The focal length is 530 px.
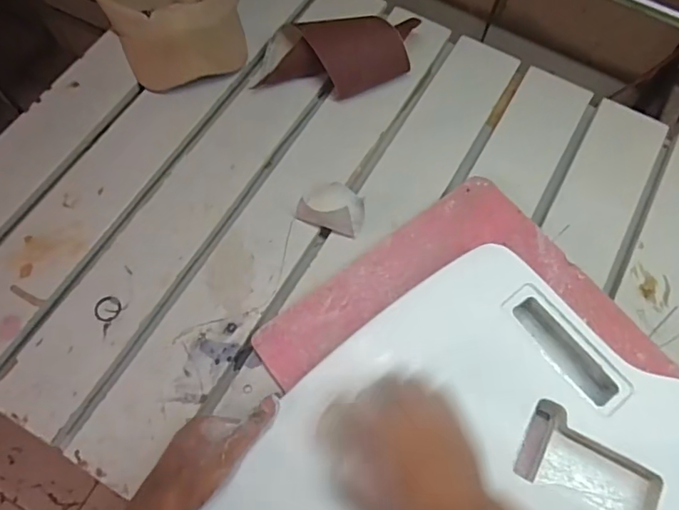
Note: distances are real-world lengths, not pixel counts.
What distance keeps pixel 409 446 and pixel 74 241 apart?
42.9 cm

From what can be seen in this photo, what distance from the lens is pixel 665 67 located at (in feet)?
2.514

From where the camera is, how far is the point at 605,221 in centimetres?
61.9

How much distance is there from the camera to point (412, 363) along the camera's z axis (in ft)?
1.630

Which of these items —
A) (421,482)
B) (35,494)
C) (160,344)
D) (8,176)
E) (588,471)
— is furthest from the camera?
(35,494)

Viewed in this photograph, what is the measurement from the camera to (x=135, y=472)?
0.498 metres

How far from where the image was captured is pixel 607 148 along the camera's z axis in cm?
66.0

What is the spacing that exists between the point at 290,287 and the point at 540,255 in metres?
0.279

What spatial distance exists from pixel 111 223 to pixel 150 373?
0.602ft

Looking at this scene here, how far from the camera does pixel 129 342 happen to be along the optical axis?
55.4cm

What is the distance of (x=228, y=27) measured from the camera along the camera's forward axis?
0.692 m

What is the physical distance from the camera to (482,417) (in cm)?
48.1

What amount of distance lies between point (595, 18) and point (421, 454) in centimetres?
73.8

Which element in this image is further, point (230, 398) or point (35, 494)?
point (35, 494)

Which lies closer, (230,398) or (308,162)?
(230,398)

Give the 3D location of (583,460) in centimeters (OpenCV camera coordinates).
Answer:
(22.7, 19.1, 49.0)

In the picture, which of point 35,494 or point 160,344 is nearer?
point 160,344

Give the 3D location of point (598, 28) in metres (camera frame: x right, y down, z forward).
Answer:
(0.402, -0.351, 0.818)

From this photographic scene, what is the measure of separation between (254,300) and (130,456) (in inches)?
7.51

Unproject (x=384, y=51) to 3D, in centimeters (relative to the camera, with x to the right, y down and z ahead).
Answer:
(5.5, -24.6, 63.6)

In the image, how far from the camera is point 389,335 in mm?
505

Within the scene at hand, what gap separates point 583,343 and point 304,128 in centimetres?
39.9

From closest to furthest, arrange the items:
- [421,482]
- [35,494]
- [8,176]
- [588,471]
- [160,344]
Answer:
[421,482], [588,471], [160,344], [8,176], [35,494]
